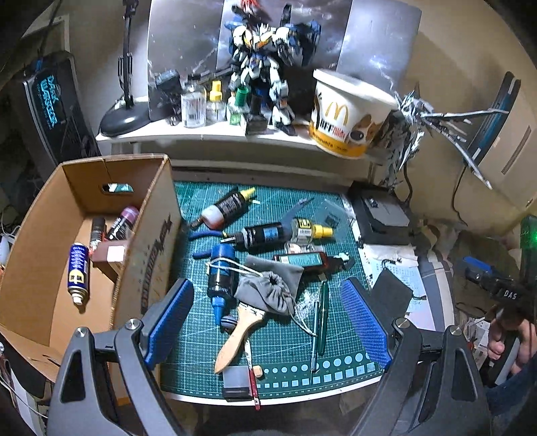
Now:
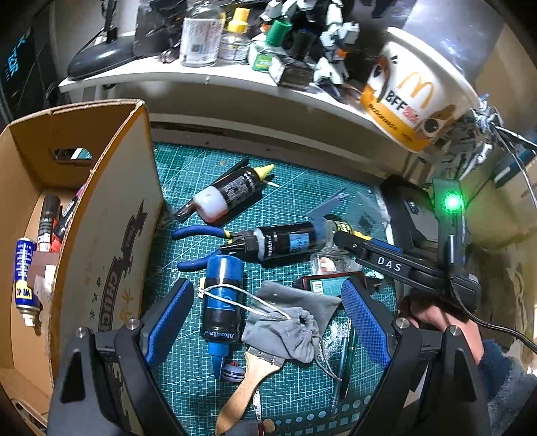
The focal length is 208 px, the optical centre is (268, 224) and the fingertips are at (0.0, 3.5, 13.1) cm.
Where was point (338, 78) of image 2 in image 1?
[286, 120]
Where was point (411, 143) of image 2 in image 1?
[348, 152]
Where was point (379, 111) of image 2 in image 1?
[318, 136]
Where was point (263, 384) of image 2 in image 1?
[252, 335]
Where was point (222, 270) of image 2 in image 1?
[220, 251]
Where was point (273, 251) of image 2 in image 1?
[253, 241]
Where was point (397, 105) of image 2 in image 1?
[328, 128]
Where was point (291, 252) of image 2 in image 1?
[266, 241]
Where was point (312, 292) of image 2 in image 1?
[280, 262]
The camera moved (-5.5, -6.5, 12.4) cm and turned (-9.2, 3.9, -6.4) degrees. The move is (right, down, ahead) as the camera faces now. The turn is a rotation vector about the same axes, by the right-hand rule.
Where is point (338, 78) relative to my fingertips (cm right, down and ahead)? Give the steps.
In image 1: (286, 120)
Lens distortion: too large to triangulate
Estimated depth ≈ 21.6 cm
Right of the camera ≈ 9.5 cm
Down from the camera ≈ -19.7 cm
From the fingertips = (right, down, depth) - fingertips = (9.5, -19.7, 21.6) - (0.0, 3.5, 13.1) = (9.5, -23.2, 8.5) cm
If I closed now, would that point be between the fingertips? no
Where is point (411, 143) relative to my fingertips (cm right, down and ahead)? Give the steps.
In image 1: (348, 152)
Lens distortion: too large to triangulate
Estimated depth ≈ 22.3 cm
Right of the camera ≈ 20.2 cm
Down from the camera ≈ -11.4 cm
From the fingertips = (right, down, depth) - fingertips = (20.2, -11.4, 22.3) - (0.0, 3.5, 13.1) = (20.2, -14.9, 9.2) cm
If I closed now, would that point be between the fingertips? no
